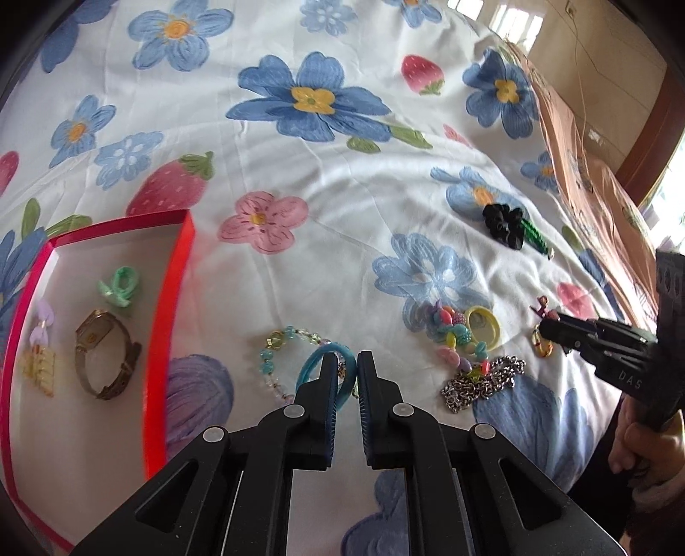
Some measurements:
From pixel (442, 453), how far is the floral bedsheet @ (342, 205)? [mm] I'd say 230 millimetres.
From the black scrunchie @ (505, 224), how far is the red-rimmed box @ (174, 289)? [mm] I'd say 344 millimetres.
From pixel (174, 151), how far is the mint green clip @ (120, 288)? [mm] I'd say 217 millimetres.
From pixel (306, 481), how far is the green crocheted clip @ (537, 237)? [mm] I'd say 389 millimetres.
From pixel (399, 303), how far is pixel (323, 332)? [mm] I'd say 64 millimetres.
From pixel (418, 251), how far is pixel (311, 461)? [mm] I'd say 207 millimetres.
